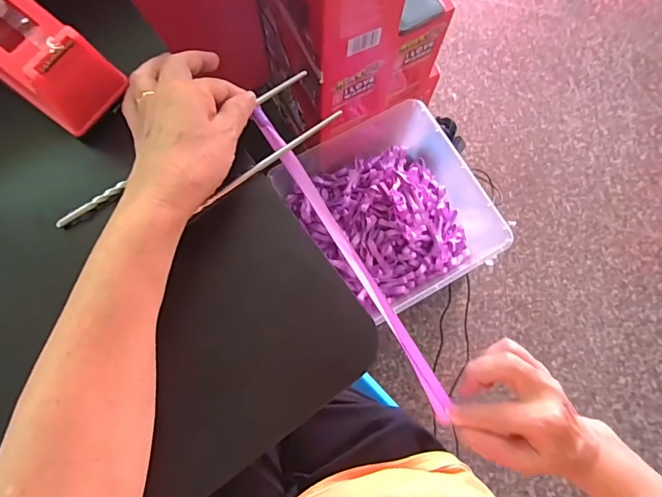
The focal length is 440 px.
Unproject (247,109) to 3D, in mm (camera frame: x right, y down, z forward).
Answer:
(-65, -107, 336)

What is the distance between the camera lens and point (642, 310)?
3.706 feet

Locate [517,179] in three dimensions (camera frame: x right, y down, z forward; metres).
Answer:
(0.505, -0.187, 1.196)

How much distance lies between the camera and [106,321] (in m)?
0.25

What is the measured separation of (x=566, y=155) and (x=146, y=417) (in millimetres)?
1278

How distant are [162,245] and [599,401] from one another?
1.16m

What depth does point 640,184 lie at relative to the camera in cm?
120.3

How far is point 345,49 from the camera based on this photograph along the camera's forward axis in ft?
1.71

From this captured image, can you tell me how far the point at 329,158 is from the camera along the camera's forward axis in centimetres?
80.0

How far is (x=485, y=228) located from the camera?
81.5cm

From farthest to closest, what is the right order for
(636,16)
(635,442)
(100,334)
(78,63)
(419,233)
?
(636,16) → (635,442) → (419,233) → (78,63) → (100,334)

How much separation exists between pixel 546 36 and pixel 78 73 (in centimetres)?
142.3

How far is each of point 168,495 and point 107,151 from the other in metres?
0.27

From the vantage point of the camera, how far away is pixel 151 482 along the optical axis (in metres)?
0.28

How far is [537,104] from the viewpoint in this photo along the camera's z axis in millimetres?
1261

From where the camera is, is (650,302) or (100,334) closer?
(100,334)

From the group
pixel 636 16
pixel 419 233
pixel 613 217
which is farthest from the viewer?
pixel 636 16

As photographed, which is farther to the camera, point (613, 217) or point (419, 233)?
point (613, 217)

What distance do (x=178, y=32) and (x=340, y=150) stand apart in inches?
14.60

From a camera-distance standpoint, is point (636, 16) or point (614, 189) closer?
point (614, 189)

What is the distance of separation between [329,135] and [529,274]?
0.70 metres

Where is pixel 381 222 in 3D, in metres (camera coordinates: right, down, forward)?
(0.084, -0.044, 0.743)

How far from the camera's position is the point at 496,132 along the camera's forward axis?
122.7cm
